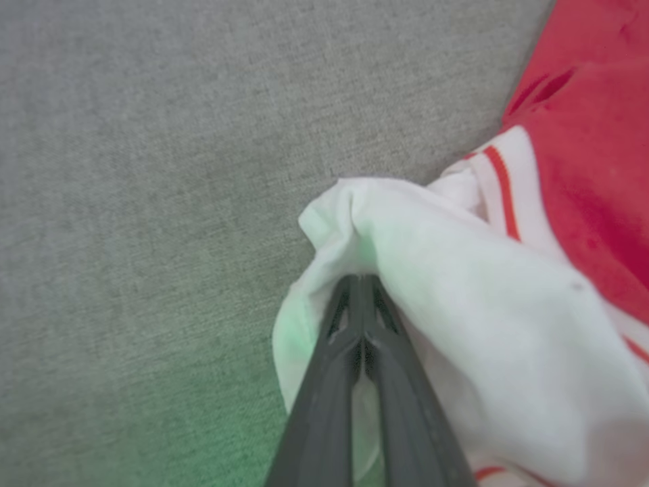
Q: From the spot at pixel (48,33), how far is the spot at pixel (23,345), in centimeters?
A: 12.9 cm
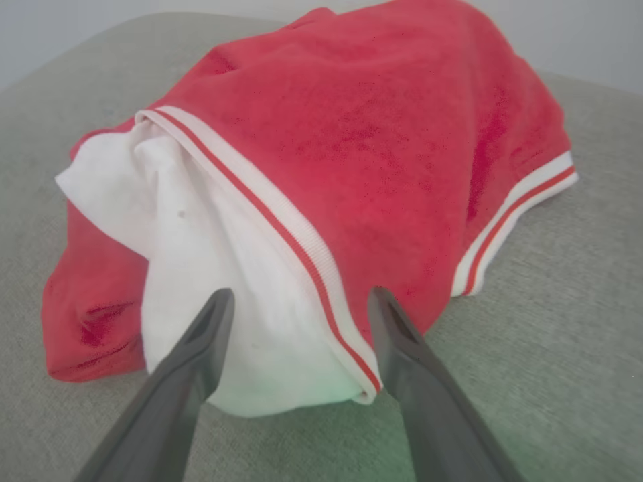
Q: From the spot at pixel (591,37), how far is the spot at pixel (566,417), in centimeters?
A: 40.2 cm
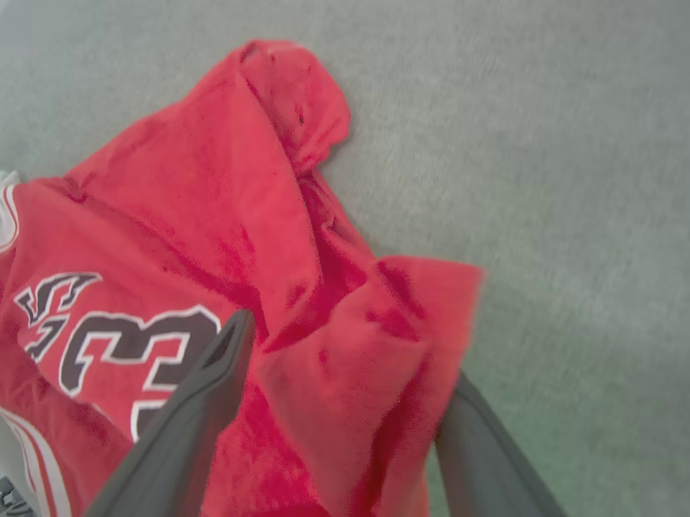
Q: From the red garment located at (181,194), how far is the spot at pixel (521,375), in centimeters?
A: 18.2 cm
